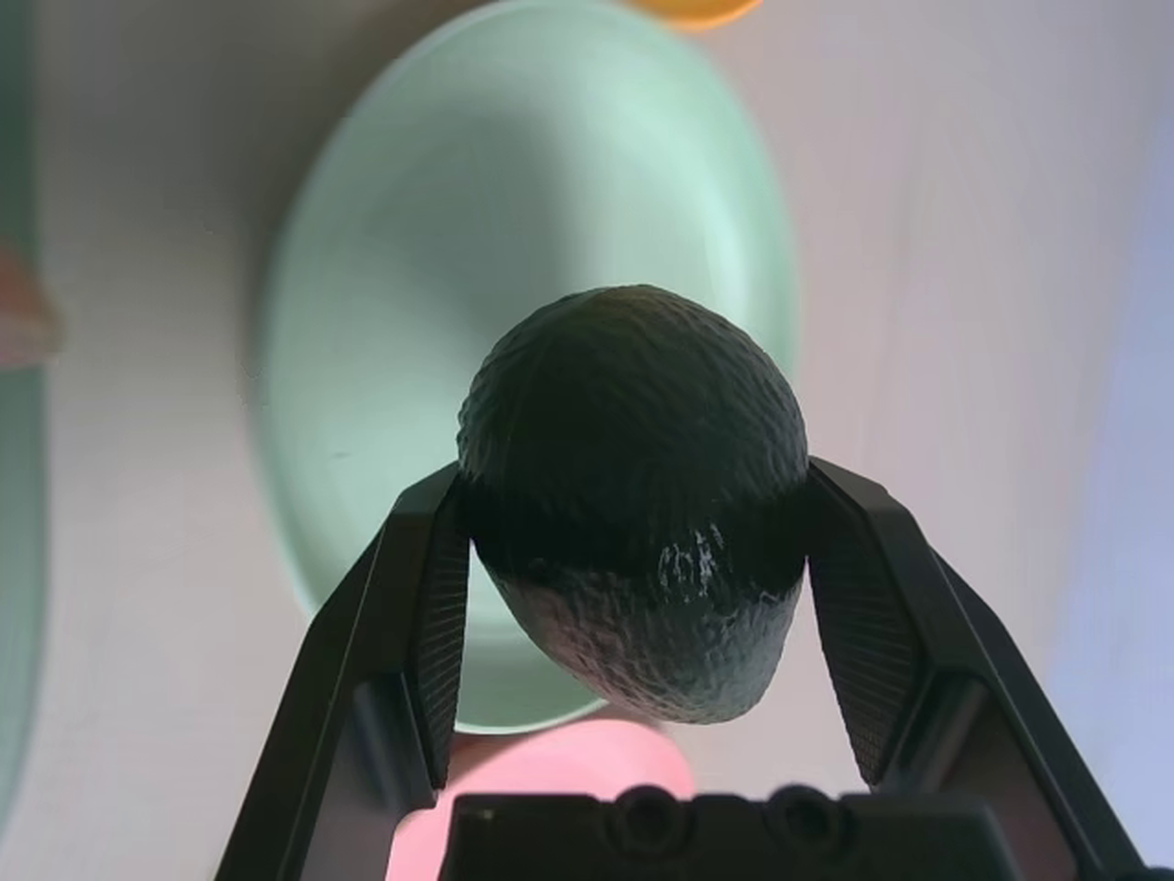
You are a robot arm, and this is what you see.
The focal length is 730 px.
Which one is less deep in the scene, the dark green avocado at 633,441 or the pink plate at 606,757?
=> dark green avocado
